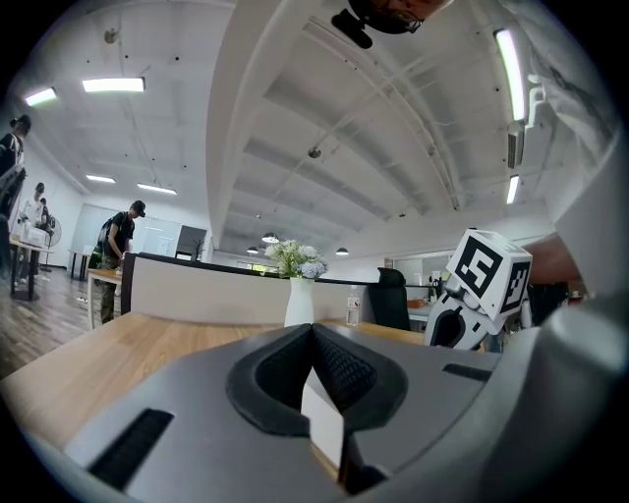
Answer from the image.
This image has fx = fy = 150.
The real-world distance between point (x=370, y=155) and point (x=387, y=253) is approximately 148.5 inches.
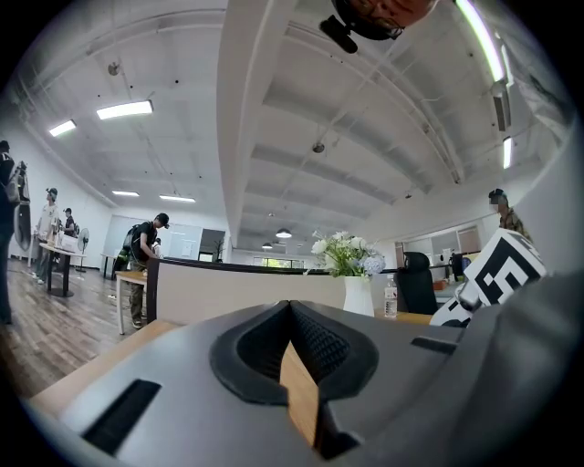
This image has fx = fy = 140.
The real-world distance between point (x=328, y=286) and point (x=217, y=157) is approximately 148.2 inches.
